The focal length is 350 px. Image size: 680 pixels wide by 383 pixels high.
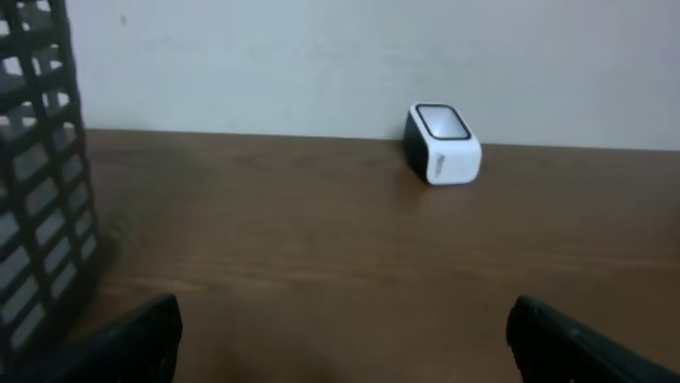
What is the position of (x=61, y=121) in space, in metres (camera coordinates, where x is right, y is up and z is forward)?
(-0.170, 0.042, 0.207)

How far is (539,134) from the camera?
0.674 m

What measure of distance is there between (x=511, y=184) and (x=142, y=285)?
0.500 m

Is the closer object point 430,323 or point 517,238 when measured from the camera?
point 430,323

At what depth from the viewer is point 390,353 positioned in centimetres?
26.2

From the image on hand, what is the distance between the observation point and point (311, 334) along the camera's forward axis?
26.8cm

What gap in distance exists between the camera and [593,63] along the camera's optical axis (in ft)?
2.010

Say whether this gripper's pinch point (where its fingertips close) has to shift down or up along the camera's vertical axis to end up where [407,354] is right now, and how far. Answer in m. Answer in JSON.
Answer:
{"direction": "down", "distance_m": 0.091}

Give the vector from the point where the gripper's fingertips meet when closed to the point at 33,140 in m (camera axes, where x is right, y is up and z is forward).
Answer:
(-0.165, 0.061, 0.088)

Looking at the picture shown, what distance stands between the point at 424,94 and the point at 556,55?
0.241 metres

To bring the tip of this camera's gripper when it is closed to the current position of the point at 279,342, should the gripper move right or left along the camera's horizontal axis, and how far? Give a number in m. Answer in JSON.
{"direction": "left", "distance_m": 0.046}

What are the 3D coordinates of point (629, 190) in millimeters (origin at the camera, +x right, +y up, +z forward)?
(469, 2, 558)

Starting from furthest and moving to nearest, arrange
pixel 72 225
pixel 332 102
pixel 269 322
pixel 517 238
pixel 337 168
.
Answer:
pixel 332 102
pixel 337 168
pixel 517 238
pixel 269 322
pixel 72 225

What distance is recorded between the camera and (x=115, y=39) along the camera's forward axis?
18.94 inches

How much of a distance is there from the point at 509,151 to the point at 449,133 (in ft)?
0.707

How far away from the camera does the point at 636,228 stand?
463 mm

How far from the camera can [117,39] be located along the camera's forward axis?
1.580 ft

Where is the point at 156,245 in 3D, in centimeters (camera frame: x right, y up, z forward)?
(-17.7, -5.1, 32.8)

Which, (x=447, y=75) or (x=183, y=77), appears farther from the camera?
(x=447, y=75)

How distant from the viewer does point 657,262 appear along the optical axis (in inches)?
15.86

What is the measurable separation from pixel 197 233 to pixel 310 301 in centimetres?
14.2

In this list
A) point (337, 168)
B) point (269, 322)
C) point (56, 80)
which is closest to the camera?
point (56, 80)

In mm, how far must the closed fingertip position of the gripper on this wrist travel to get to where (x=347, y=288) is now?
223

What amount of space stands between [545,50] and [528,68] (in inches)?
1.48

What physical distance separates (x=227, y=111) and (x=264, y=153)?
0.108 meters

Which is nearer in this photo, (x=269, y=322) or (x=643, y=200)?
(x=269, y=322)

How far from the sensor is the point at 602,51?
0.604 m
